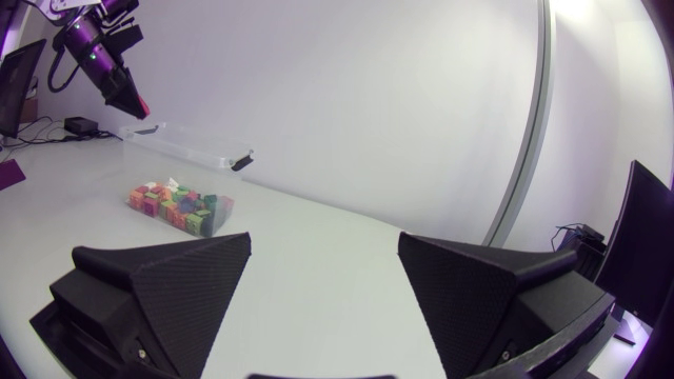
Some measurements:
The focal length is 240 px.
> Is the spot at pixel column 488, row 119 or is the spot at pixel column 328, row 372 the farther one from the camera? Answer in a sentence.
In terms of distance to the camera, between the spot at pixel column 488, row 119 and the spot at pixel column 328, row 372 the larger belongs to the spot at pixel column 488, row 119.
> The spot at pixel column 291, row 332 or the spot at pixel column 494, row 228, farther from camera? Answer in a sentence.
Ranking the spot at pixel column 291, row 332 and the spot at pixel column 494, row 228 by depth, the farther comes out as the spot at pixel column 494, row 228.
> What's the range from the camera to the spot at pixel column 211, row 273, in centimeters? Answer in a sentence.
The image puts the spot at pixel column 211, row 273 at a depth of 7 cm.
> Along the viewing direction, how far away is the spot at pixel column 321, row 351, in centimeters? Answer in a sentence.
The spot at pixel column 321, row 351 is at a depth of 26 cm.
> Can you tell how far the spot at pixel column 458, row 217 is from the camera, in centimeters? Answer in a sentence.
Along the camera's viewing axis, the spot at pixel column 458, row 217 is 82 cm out.
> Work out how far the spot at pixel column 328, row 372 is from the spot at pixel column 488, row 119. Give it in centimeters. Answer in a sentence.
In the real scene, the spot at pixel column 328, row 372 and the spot at pixel column 488, row 119 are separated by 90 cm, point to point.
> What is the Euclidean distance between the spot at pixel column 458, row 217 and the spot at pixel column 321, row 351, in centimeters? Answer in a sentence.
The distance separating the spot at pixel column 458, row 217 and the spot at pixel column 321, row 351 is roughly 76 cm.
